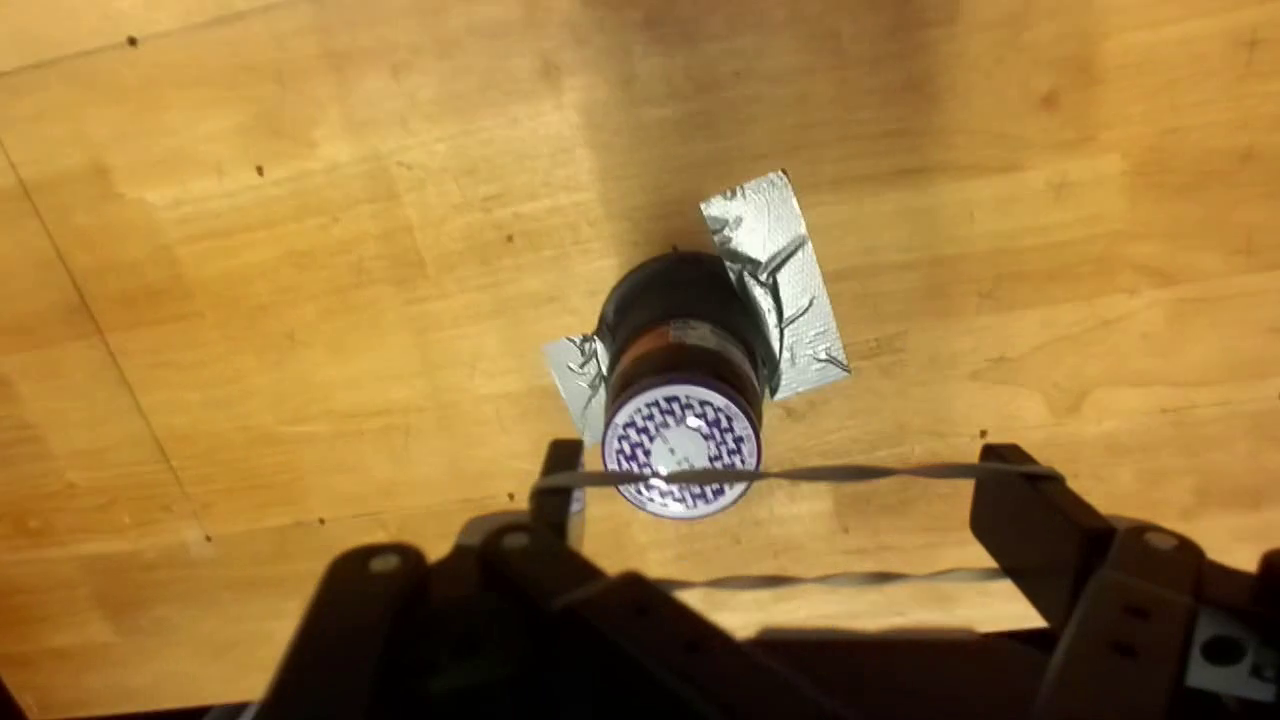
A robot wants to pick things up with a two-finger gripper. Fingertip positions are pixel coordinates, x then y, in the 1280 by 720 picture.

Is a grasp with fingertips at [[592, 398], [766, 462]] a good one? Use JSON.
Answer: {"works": true}

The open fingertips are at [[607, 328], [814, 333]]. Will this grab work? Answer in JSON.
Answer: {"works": false, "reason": "slips"}

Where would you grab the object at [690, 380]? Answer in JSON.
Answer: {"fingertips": [[588, 391], [785, 414]]}

